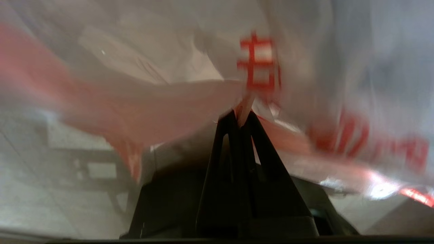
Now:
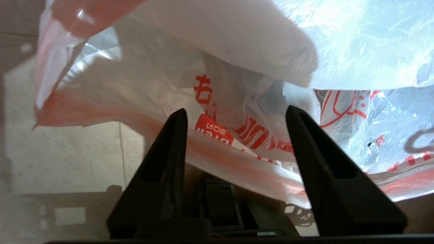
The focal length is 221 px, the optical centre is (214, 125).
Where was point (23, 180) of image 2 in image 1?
[56, 135]
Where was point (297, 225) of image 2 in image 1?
[331, 197]
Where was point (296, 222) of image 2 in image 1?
[330, 193]
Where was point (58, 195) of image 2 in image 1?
[89, 151]
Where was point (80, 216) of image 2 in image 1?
[112, 171]
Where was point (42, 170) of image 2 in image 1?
[72, 127]
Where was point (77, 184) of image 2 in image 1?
[106, 142]
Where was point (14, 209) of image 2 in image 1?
[52, 161]
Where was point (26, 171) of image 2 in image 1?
[57, 126]
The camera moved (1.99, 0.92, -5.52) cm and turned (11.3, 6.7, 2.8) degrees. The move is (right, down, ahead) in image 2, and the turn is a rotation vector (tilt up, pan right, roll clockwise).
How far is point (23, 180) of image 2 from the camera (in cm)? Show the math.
Same point in image 1: (56, 135)
Lens distortion: small
Without the rotation = (56, 135) rotated by (-11.3, -6.7, -2.8) degrees = (8, 193)
Parallax in x = 8 − 23 = -15 px
Pixels from centre = 8 − 214 = -206 px
Depth = (focal length × move right − pixels from centre × move ahead) ÷ parallax = (221 × 1.99 − (-206) × (-5.52)) ÷ (-15) = (439.79 − 1137.12) ÷ (-15) = -697.33 ÷ (-15) = 46.5 cm
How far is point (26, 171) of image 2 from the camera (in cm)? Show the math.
Same point in image 1: (57, 126)
Lens distortion: small
Without the rotation = (57, 126) rotated by (-11.3, -6.7, -2.8) degrees = (11, 182)
Parallax in x = 11 − 26 = -15 px
Pixels from centre = 11 − 214 = -203 px
Depth = (focal length × move right − pixels from centre × move ahead) ÷ parallax = (221 × 1.99 − (-203) × (-5.52)) ÷ (-15) = (439.79 − 1120.56) ÷ (-15) = -680.77 ÷ (-15) = 45.4 cm
